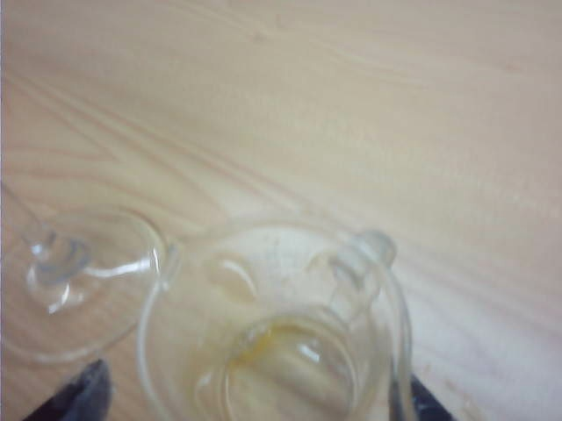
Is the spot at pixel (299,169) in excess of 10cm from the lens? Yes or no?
yes
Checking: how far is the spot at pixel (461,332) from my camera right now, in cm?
14.6cm
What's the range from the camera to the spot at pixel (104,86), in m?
0.262m
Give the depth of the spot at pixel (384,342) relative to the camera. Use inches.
5.8in
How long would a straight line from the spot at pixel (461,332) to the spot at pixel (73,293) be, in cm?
15.3cm
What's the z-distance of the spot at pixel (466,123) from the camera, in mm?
217mm
